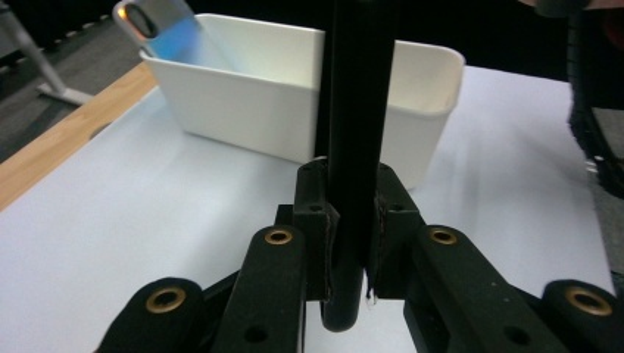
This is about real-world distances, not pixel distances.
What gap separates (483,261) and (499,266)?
8.58 inches

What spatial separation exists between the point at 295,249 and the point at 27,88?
2163 mm

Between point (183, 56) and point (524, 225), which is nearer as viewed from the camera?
point (524, 225)

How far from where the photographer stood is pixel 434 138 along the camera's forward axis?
0.772 ft

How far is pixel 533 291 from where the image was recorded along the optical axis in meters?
0.231

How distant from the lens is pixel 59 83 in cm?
148.3

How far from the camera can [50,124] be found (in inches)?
56.01

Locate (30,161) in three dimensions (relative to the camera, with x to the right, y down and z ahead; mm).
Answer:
(-328, -19, 369)

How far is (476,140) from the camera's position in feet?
1.101

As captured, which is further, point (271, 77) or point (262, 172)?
point (271, 77)

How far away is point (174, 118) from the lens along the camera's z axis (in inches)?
14.80

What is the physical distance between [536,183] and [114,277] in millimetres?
375

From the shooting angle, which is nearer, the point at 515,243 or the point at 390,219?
the point at 390,219

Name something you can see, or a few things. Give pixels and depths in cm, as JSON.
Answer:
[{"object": "white bin", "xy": [250, 111], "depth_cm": 28.3}, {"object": "black phone case", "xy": [358, 111], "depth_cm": 6.6}]

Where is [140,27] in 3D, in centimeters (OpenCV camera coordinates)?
(-15.2, -13.3, 28.2)

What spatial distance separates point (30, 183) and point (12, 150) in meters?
1.351

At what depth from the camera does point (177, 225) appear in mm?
278

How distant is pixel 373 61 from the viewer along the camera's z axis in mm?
61
